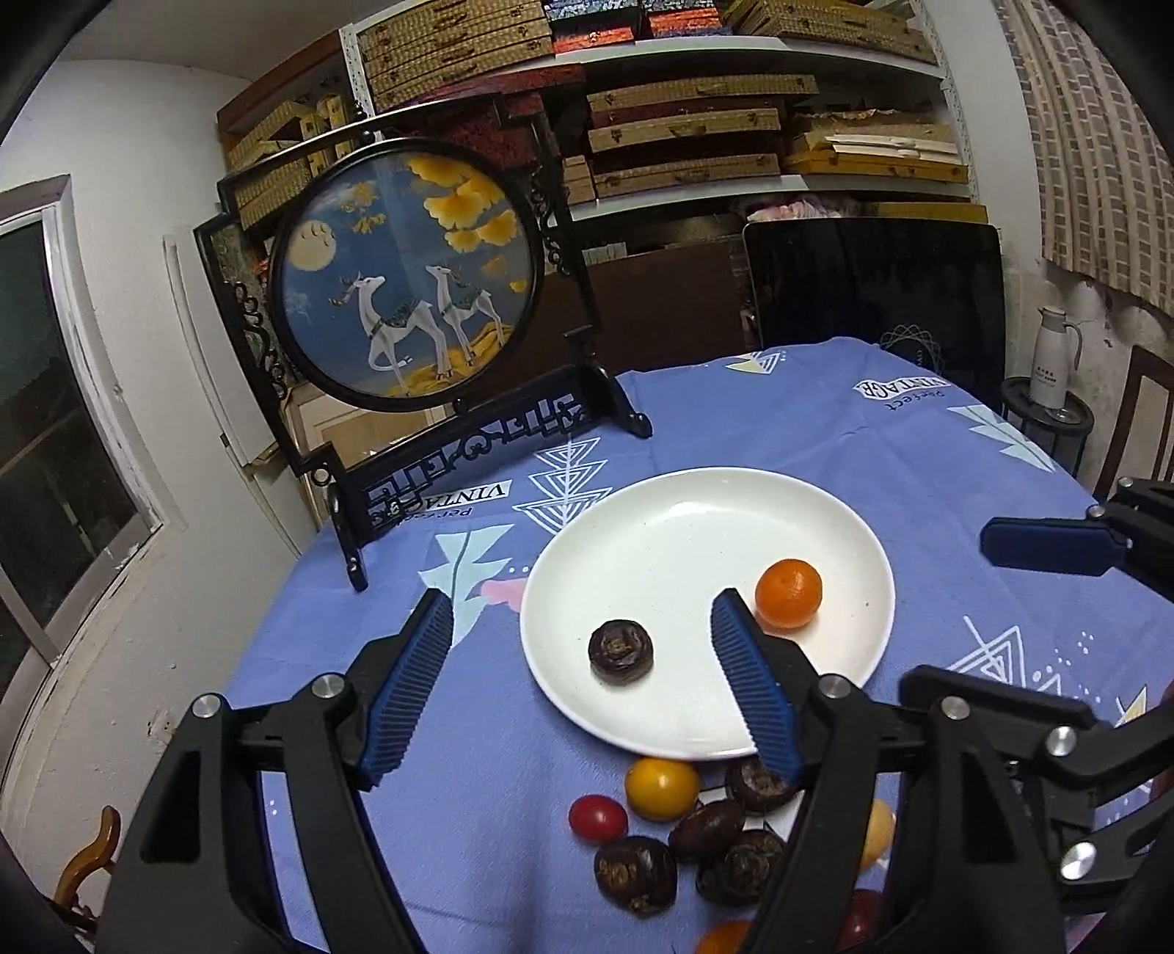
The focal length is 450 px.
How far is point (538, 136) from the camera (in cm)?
41.2
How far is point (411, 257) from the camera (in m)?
0.406
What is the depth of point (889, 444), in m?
0.387
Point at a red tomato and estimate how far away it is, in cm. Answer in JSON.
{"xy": [599, 819], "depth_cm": 17.7}
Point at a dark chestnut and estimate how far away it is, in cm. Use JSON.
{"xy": [621, 652], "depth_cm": 25.9}
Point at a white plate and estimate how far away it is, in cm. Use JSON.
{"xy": [705, 514], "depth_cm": 37.3}
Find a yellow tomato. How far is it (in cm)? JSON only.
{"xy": [662, 787], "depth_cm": 17.9}
